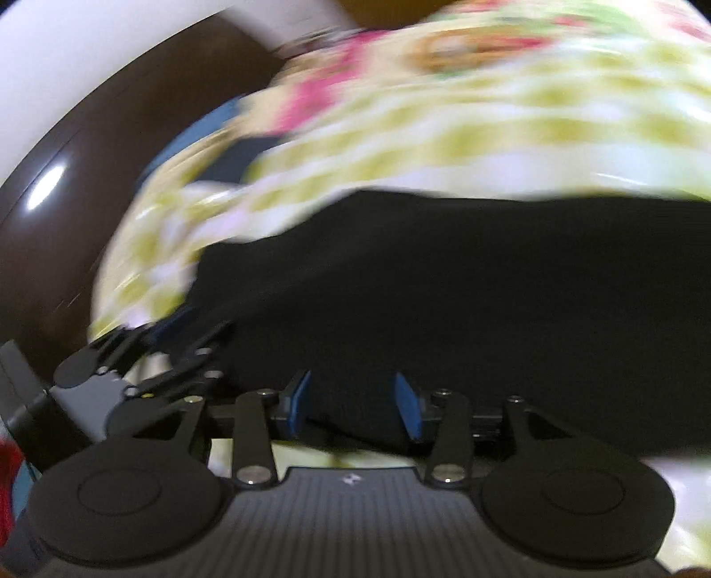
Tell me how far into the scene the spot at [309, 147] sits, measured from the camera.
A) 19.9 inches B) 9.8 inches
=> A
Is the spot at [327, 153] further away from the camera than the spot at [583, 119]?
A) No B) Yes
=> B
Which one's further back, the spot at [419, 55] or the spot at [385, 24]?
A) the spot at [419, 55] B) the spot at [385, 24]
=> B
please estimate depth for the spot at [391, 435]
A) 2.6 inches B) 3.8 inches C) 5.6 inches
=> C
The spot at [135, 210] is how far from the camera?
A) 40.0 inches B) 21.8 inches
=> B
